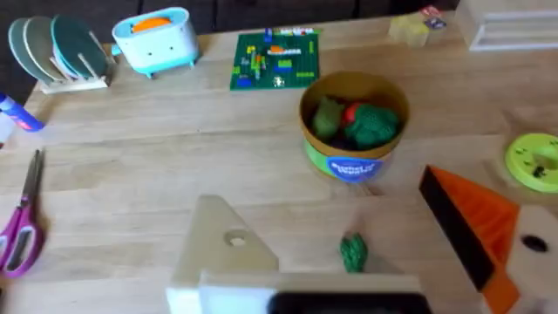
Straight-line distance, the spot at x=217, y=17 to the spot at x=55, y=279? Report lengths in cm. Just about 215.6 centimetres.
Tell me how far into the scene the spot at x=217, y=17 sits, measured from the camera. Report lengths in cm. It's 223.5 centimetres away.
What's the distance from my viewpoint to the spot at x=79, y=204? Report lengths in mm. Roughly 480 millimetres.
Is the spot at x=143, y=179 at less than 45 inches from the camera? Yes
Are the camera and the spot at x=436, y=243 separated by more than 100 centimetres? No
